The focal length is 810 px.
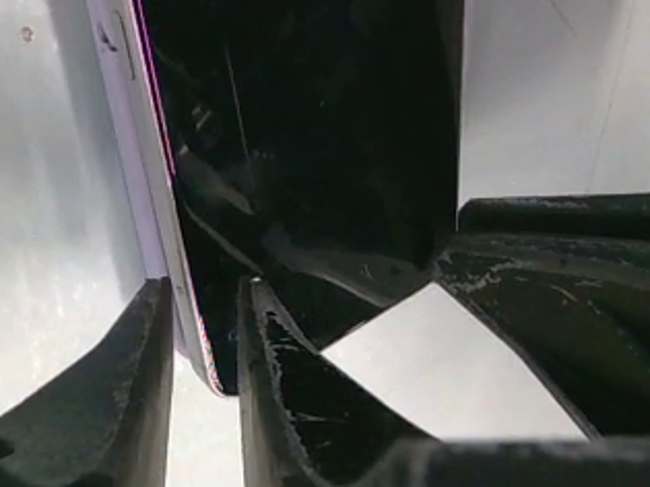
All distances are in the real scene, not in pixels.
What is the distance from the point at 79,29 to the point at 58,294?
56 mm

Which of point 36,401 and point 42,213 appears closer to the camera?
point 36,401

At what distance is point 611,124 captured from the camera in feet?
0.79

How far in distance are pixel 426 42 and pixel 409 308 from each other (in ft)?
0.30

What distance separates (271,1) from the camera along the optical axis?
138 mm

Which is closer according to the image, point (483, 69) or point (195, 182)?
point (195, 182)

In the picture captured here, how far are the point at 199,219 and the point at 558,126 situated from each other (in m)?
0.12

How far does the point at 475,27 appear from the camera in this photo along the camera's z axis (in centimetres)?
18.8

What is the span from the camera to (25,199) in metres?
0.14

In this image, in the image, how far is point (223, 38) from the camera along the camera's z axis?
0.445ft

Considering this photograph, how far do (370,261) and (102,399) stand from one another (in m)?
0.10

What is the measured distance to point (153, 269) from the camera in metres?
0.17

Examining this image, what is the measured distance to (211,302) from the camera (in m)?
0.16

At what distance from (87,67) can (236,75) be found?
0.086ft

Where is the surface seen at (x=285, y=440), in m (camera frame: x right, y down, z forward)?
(-0.004, 0.019, 0.078)

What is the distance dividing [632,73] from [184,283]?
0.15m

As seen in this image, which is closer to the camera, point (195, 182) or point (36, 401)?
point (36, 401)

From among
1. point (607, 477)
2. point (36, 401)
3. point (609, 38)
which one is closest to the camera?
point (607, 477)

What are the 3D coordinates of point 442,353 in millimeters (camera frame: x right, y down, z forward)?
(35, 34, 257)

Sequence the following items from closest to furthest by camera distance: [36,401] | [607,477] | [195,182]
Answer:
[607,477] < [36,401] < [195,182]

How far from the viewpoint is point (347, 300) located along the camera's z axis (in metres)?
0.18

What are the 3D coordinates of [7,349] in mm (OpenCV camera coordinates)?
(-65, 22, 160)

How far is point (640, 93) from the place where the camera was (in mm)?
241
